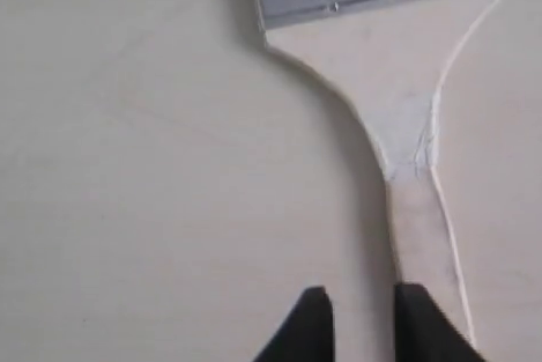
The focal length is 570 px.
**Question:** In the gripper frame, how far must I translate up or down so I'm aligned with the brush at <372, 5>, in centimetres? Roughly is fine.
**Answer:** 6 cm up

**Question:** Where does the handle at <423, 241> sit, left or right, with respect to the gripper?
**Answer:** right

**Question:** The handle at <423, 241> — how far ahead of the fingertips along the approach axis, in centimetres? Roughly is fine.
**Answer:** about 10 cm

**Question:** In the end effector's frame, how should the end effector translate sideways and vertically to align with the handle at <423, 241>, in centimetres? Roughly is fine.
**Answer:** 3 cm right, 3 cm down

